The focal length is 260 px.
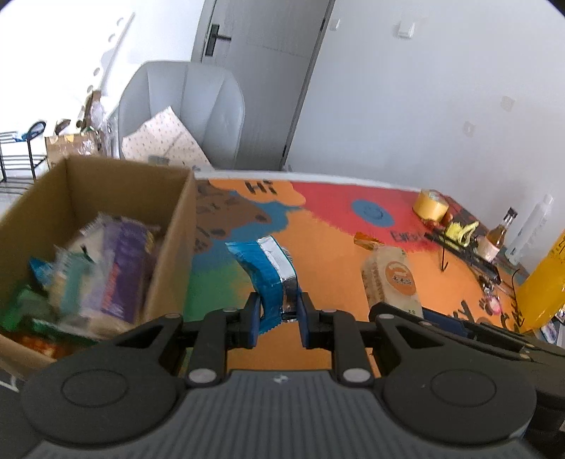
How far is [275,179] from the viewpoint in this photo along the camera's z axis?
1.636ft

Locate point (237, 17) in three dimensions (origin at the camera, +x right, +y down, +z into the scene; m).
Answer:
(-0.275, -1.438, 1.259)

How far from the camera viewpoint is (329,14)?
138.0 cm

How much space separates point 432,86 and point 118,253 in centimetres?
121.7

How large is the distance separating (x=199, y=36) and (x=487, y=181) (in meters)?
1.76

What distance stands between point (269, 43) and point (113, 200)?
1.78 m

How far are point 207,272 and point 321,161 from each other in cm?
153.5

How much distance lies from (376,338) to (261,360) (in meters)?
0.15

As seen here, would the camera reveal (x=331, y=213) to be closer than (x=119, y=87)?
Yes

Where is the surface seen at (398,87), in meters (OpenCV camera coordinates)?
(0.568, -0.720, 1.024)

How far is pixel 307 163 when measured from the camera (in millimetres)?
1831

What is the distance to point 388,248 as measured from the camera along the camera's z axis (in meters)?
0.20

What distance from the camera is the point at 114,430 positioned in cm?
3.5

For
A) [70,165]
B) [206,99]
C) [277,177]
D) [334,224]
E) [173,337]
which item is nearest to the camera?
[173,337]

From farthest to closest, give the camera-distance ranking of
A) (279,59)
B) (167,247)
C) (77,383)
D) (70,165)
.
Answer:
(279,59), (70,165), (167,247), (77,383)

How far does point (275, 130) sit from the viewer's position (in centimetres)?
194.1

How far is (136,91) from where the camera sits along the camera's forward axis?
2.359ft

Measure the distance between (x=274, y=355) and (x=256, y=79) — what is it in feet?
6.11

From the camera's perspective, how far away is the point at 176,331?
0.276 ft

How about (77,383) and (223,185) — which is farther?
(223,185)

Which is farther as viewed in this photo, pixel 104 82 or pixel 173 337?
pixel 104 82

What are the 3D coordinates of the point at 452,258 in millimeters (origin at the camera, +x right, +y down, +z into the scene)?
(348, 43, 447)

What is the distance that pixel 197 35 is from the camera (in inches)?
49.70
